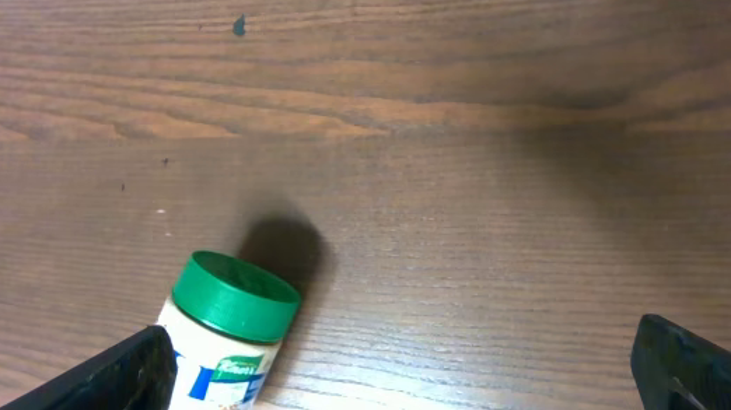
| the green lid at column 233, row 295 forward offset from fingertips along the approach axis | 11.2 centimeters |
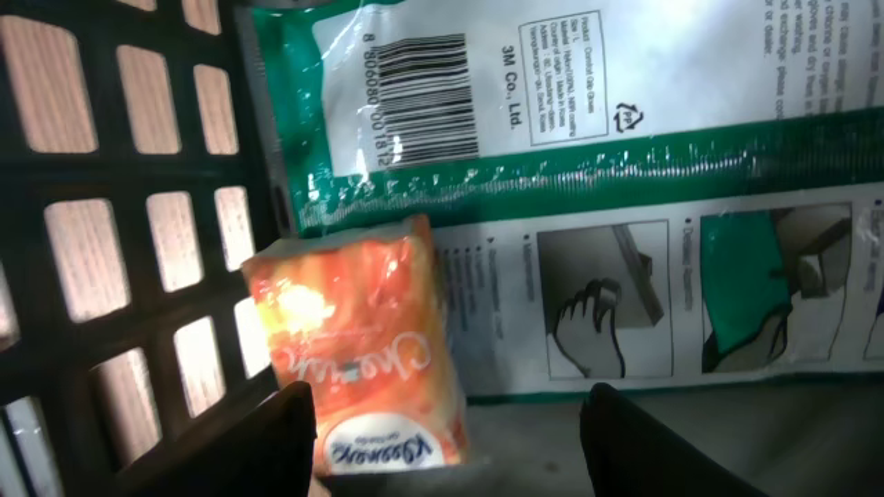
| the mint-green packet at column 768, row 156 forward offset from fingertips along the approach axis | 5.1 centimeters |
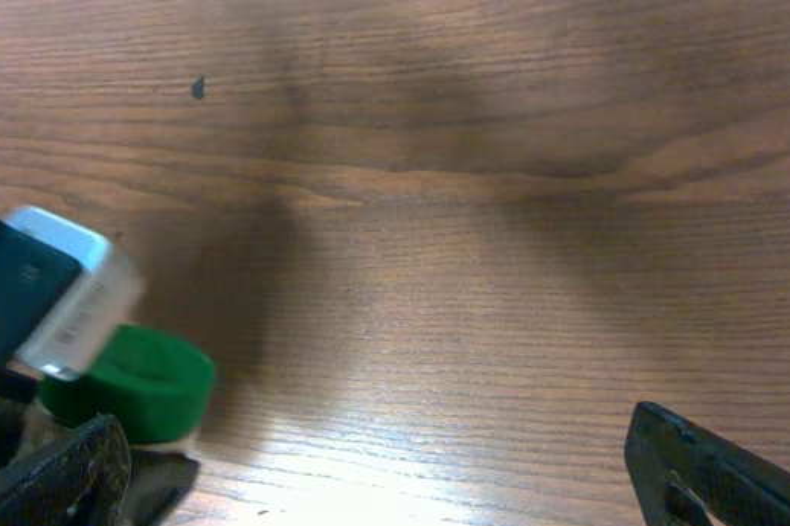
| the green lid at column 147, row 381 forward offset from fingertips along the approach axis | 8.9 centimeters |
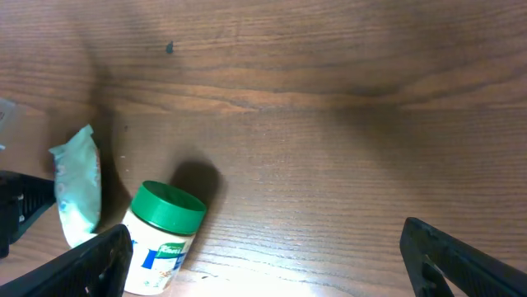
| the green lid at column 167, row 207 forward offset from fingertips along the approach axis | 11.2 centimeters |
